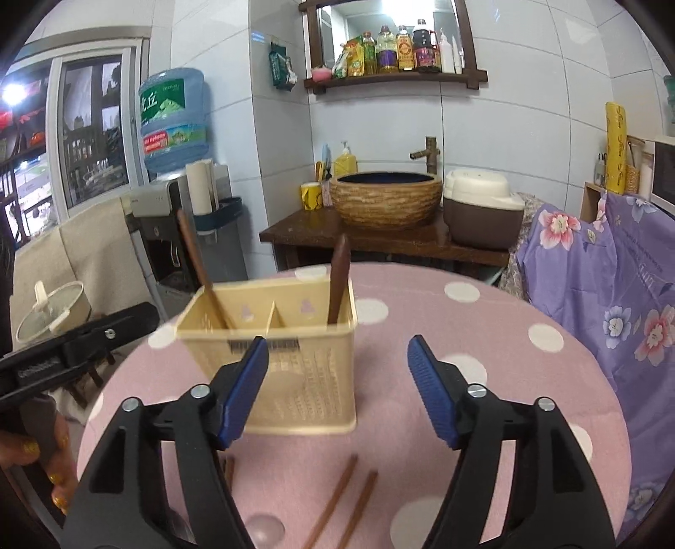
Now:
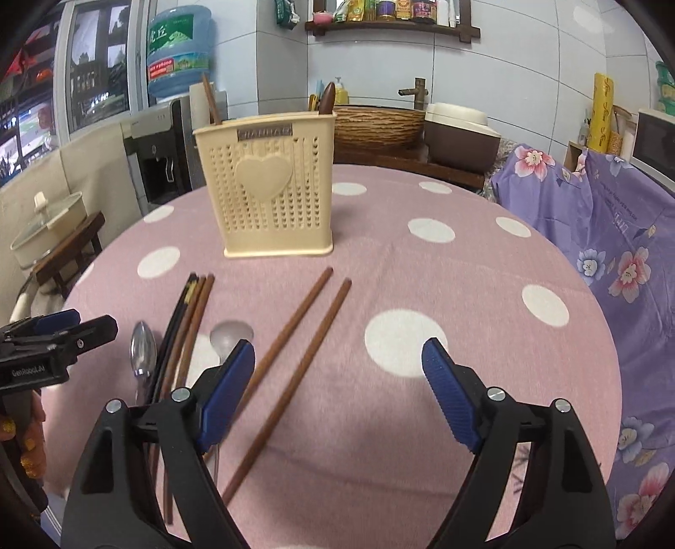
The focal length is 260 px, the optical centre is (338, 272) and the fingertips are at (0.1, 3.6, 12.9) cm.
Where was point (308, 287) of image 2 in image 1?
[334, 478]
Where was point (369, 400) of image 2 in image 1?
out of view
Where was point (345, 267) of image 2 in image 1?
[371, 449]
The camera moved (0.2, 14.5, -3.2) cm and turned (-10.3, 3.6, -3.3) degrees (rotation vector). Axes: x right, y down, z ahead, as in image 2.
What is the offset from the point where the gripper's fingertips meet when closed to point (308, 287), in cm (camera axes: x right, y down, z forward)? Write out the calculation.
Match in image 1: (334, 478)
Lens distortion: too large to triangulate
Estimated depth ≈ 25.5 cm
Right of the camera = (x − centre x) × depth / focal length = (308 − 338) × 25.5 / 260 = -2.9 cm
Down from the camera = (y − centre y) × depth / focal length = (287 − 272) × 25.5 / 260 = 1.5 cm
From the fingertips = (right, down, depth) − fingertips = (-2.9, 1.5, 25.5) − (0.1, 3.6, 12.9) = (-3.0, -2.1, 12.6) cm
If I closed now, would that point be between the fingertips? no
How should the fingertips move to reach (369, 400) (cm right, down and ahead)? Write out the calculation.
Match in image 1: out of view, so can't triangulate
Estimated depth ≈ 16.3 cm
Right of the camera ≈ 2.2 cm
Down from the camera ≈ 8.8 cm
From the fingertips = (right, down, depth) − fingertips = (2.2, 8.8, 16.3) − (0.1, 3.6, 12.9) = (2.1, 5.2, 3.4) cm
If I closed now, would that point be between the fingertips? no
